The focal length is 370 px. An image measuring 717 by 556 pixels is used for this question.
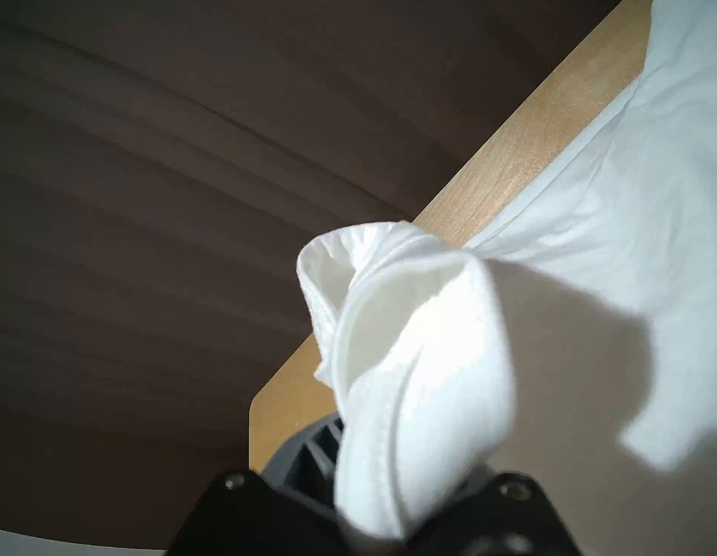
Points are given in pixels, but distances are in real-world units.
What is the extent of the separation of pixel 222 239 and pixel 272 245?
0.404ft

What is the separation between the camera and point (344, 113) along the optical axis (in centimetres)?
74.3

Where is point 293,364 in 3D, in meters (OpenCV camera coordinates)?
(-0.075, 0.097, 0.409)

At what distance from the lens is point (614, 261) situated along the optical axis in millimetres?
154

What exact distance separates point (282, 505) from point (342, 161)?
31.86 inches

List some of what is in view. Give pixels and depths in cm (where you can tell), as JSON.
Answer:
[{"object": "cloth", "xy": [679, 173], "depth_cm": 13.8}, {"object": "shirt", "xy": [420, 355]}]

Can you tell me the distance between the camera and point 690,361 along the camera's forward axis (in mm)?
117

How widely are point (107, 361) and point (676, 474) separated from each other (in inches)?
59.13

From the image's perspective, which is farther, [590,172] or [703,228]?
[590,172]

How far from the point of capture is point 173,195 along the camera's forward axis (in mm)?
813

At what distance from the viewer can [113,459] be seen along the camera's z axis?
5.257 feet

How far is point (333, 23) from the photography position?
0.619 m

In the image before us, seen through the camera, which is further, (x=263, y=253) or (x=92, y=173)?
(x=263, y=253)

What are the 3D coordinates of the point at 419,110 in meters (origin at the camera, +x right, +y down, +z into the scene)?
(0.125, -0.352, 0.758)

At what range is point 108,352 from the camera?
1.171 metres

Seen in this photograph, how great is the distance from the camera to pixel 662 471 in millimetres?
111

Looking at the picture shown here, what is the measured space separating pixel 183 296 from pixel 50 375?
75.6 cm

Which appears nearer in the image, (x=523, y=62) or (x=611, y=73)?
(x=611, y=73)
